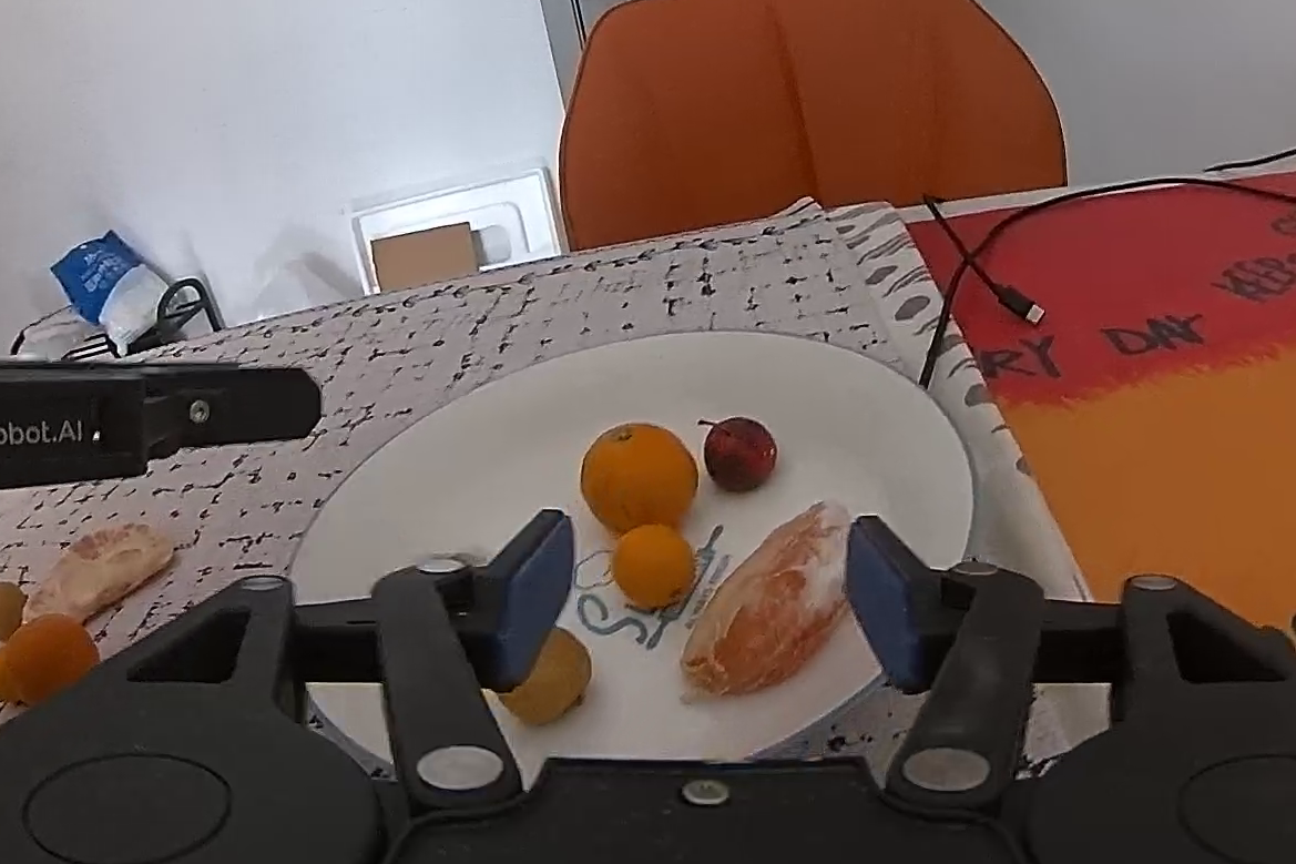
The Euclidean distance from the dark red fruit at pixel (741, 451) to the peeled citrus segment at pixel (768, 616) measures 7.8 centimeters.
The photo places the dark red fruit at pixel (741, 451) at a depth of 27.5 centimeters.
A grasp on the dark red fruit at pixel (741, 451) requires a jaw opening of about 2.5 centimeters.
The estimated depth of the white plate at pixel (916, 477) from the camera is 23.3 centimeters.
